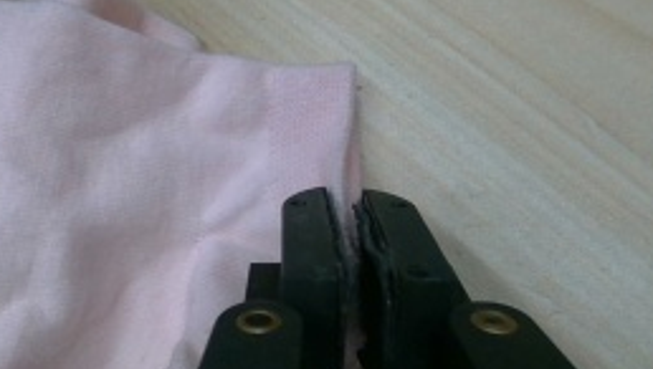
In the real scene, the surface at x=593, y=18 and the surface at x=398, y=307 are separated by 9.6cm, point to point.
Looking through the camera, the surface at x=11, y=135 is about 8.2cm away.
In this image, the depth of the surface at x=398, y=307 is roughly 7.3cm.
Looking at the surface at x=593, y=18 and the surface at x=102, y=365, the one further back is the surface at x=593, y=18.
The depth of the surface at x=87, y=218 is 8.7cm.
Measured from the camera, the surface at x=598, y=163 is 11.8cm away.
